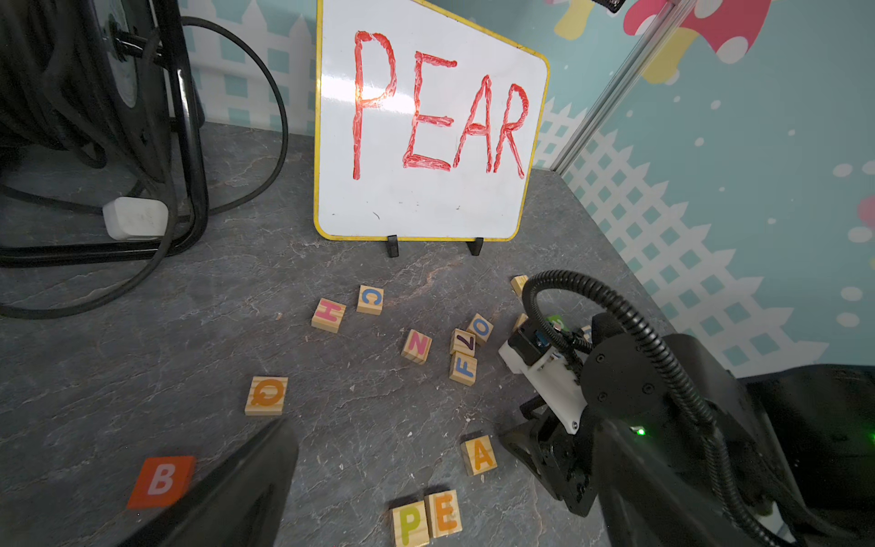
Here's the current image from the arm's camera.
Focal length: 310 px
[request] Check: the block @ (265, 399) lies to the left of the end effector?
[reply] Yep
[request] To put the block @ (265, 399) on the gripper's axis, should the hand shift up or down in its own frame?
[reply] down
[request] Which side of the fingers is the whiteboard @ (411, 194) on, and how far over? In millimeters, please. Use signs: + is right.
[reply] -41
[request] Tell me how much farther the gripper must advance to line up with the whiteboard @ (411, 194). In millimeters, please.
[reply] 370
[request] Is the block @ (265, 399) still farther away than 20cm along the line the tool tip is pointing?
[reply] Nope
